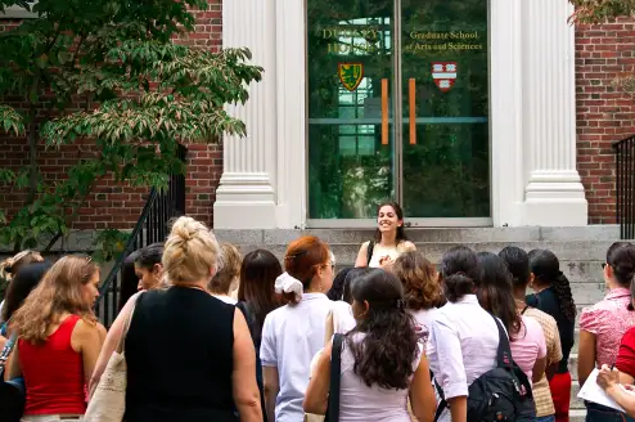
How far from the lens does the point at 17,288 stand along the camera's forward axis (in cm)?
641

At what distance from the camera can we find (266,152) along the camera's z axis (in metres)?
12.5

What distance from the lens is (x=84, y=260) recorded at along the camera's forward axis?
6030 millimetres

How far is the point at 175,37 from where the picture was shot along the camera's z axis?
12419mm

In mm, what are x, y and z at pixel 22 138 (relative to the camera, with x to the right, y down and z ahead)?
(-2871, -709, 12520)

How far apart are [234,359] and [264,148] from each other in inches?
300

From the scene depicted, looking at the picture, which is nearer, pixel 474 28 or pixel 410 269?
pixel 410 269

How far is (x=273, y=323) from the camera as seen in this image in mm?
6034

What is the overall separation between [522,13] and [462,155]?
1595 mm

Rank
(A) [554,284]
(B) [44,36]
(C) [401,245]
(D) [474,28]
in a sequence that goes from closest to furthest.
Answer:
(A) [554,284] < (C) [401,245] < (B) [44,36] < (D) [474,28]

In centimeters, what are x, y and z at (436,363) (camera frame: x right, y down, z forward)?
(53, 68, 565)

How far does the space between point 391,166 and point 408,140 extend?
1.06ft

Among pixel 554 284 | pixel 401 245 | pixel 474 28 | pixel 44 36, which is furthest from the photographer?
pixel 474 28

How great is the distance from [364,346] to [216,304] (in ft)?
2.09

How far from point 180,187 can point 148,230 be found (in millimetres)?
1158

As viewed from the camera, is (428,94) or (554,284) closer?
(554,284)

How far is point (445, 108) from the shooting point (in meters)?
13.1

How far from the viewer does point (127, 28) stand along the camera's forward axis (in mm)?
10885

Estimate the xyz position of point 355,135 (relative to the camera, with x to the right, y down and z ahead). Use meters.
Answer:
(0.40, -0.79, 13.20)

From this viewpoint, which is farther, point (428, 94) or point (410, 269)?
point (428, 94)

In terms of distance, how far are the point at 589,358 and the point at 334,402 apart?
192cm

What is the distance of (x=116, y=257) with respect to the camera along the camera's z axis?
11764mm

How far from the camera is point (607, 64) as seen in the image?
12481mm
